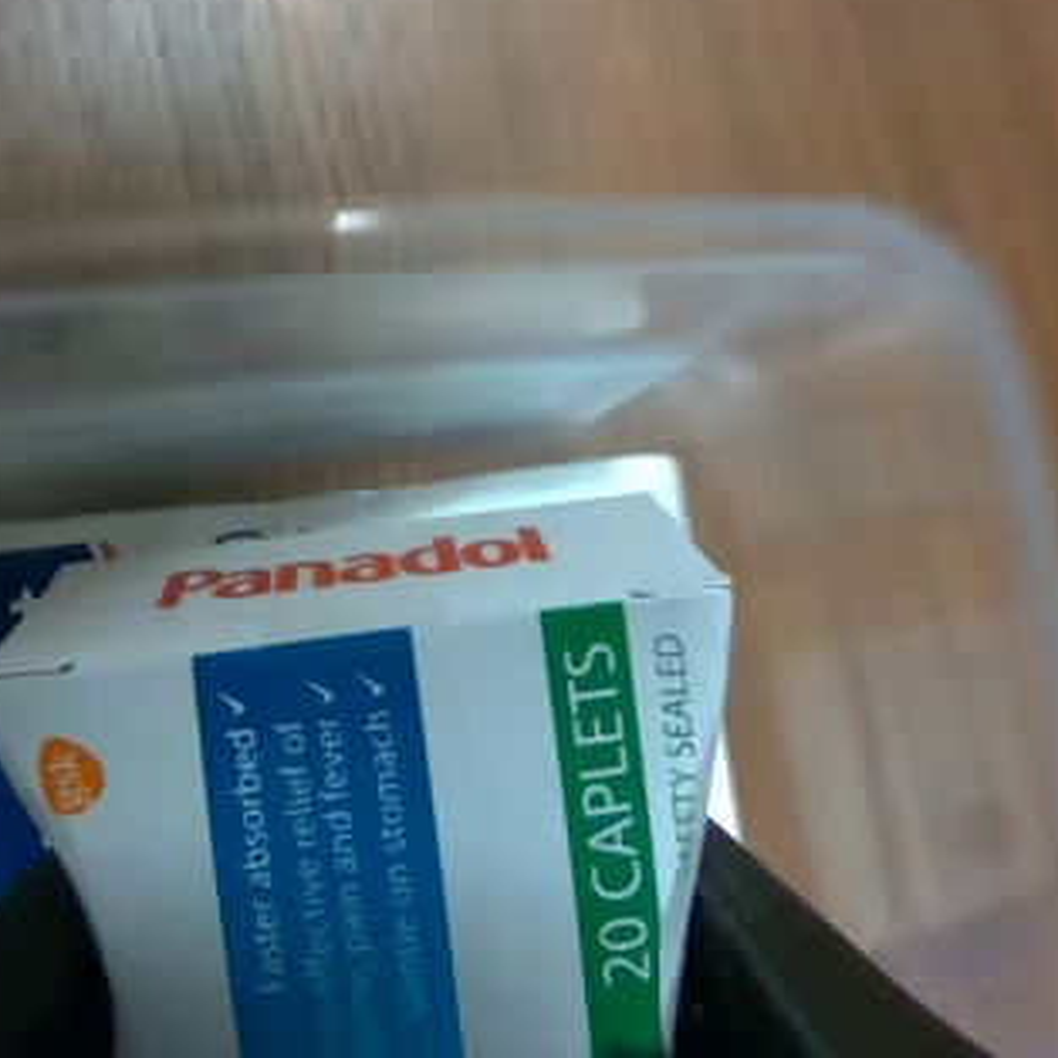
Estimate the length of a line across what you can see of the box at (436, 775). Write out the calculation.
Actual size ≈ 4.6 cm
Endpoints: (11, 775), (708, 775)
Size in the image = 708 - 11 = 697 px
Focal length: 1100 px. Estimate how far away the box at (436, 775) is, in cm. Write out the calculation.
Distance from the camera = focal length × actual size / size in the image = 1100 × 4.6 / 697 = 7.3 cm
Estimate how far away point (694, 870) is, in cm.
7.4
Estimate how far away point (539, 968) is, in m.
0.073
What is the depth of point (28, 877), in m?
0.074
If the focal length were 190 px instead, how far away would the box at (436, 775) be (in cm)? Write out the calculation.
Distance from the camera = focal length × actual size / size in the image = 190 × 4.6 / 697 = 1.3 cm
